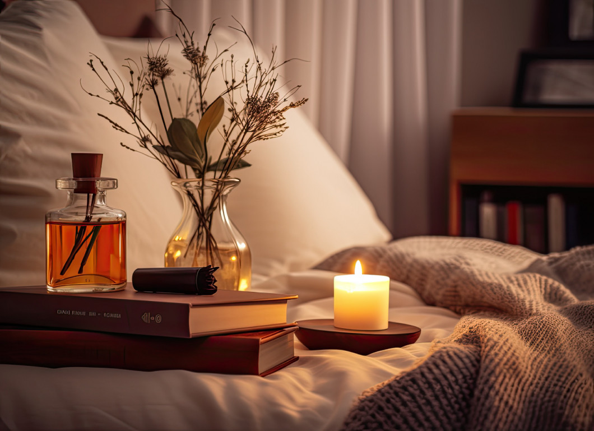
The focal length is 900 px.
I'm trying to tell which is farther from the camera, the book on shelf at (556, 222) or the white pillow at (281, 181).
book on shelf
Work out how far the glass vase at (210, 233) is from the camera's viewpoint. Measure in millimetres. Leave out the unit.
1217
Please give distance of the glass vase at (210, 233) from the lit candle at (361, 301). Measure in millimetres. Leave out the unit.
233
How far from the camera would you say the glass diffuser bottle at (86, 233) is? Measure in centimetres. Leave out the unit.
109.8
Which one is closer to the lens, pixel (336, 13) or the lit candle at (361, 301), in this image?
lit candle at (361, 301)
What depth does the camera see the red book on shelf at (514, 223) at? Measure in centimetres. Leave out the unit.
255.1
